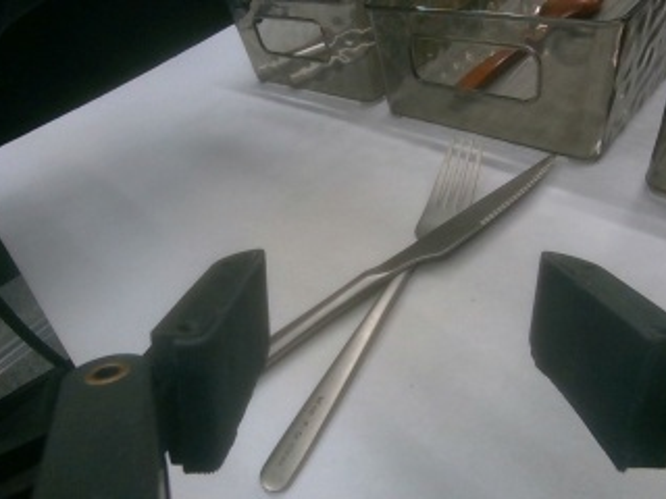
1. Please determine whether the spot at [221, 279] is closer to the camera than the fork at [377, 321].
yes
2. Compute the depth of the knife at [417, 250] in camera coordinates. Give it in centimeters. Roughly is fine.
approximately 22 cm
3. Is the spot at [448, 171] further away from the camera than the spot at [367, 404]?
yes
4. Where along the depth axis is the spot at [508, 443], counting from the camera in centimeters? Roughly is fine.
approximately 16 cm
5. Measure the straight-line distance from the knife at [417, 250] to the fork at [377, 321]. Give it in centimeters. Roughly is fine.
approximately 4 cm
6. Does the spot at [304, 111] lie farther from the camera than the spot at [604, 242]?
yes
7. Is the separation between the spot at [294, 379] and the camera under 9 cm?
no
